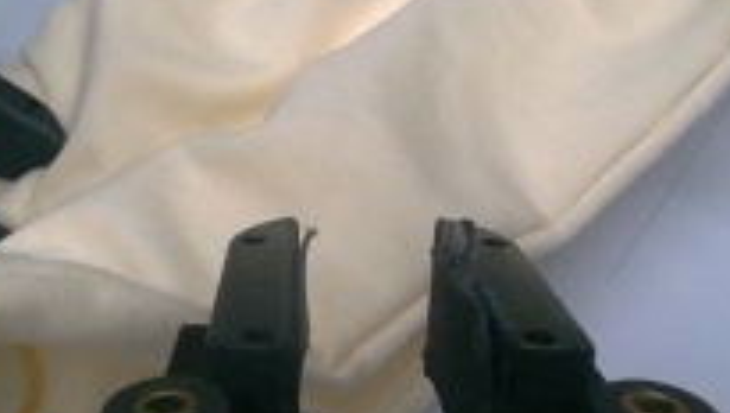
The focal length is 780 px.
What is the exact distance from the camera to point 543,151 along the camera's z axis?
135mm

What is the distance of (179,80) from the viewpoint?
0.163 metres

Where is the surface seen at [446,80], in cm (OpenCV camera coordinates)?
(1.4, -2.2, 14.2)

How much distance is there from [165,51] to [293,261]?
0.094m

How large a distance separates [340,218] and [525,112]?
3.8 centimetres

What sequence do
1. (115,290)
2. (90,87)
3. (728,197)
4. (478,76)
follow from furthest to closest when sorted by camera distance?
(728,197) → (90,87) → (478,76) → (115,290)

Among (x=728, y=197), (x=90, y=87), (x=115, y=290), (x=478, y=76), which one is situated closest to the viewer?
(x=115, y=290)

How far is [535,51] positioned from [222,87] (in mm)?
63

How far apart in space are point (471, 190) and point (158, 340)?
57 millimetres

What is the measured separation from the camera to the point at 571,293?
0.568 ft

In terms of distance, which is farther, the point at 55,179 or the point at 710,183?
the point at 710,183

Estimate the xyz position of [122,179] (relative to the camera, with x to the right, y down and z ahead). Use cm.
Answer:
(-4.3, -0.5, 13.4)

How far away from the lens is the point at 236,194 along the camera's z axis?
0.446 feet

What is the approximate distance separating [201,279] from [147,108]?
0.049 meters

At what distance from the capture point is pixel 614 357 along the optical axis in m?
0.164

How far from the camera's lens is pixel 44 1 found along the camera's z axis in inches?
9.23

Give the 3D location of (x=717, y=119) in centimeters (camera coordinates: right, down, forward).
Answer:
(8.6, -2.1, 19.9)

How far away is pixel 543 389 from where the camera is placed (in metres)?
0.071

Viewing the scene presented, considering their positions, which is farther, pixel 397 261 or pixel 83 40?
pixel 83 40

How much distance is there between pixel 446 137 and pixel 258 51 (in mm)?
51

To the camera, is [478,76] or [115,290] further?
[478,76]

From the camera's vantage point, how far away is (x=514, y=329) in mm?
73

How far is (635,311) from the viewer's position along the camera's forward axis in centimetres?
17.0
